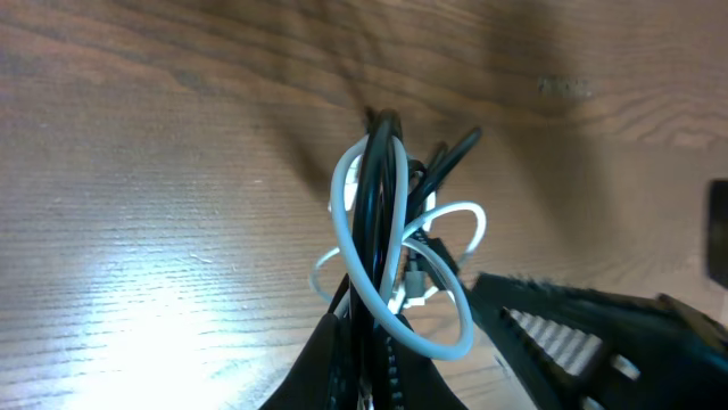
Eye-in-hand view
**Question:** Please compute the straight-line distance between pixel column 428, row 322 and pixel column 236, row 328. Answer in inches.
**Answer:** Measured point to point, pixel column 428, row 322 and pixel column 236, row 328 are 6.7 inches apart.

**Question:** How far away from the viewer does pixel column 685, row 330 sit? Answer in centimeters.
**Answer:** The depth of pixel column 685, row 330 is 13.4 centimeters.

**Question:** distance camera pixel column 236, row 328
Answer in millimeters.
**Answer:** The z-distance from the camera to pixel column 236, row 328 is 257 millimeters.

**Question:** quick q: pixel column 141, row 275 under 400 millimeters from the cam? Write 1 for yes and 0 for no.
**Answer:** 1

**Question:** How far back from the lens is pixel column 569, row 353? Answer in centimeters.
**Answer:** In this image, the depth of pixel column 569, row 353 is roughly 15.2 centimeters.

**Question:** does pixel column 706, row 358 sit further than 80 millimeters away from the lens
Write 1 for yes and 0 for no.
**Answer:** 1

